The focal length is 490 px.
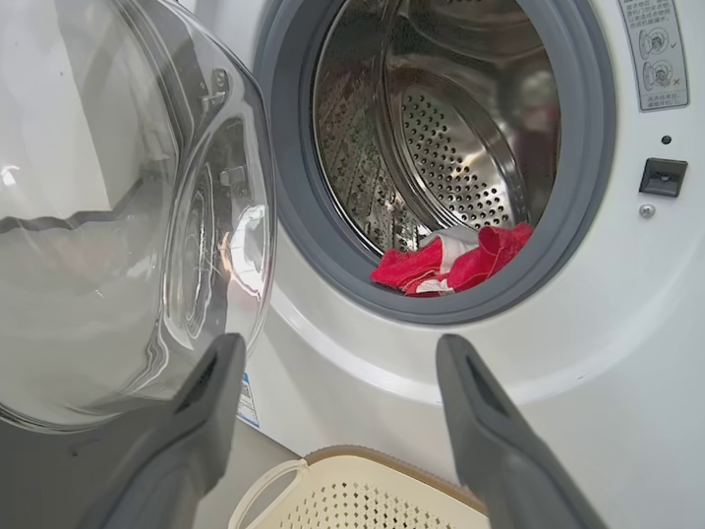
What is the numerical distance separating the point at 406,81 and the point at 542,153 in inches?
9.92

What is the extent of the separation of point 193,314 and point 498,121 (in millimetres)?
581

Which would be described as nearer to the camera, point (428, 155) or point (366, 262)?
point (366, 262)

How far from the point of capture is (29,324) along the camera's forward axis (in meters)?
0.231

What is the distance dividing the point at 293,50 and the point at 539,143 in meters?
0.395

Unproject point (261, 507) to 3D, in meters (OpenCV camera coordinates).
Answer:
(-0.098, 0.260, 0.486)

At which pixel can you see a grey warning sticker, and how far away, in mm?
(648,34), 297 mm

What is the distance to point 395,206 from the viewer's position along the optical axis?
83.0 centimetres

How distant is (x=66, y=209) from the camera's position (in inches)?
9.67

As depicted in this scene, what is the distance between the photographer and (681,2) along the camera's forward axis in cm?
28.2

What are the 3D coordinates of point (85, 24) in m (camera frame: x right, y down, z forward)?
(-0.145, -0.130, 0.260)

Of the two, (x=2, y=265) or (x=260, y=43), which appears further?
(x=260, y=43)

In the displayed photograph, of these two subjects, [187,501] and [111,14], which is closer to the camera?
[187,501]

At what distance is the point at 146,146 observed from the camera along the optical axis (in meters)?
0.295

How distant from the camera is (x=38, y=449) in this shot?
250 millimetres

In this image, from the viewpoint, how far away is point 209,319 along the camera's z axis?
1.133ft

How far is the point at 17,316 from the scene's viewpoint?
225mm

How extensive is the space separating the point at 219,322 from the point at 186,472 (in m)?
0.289
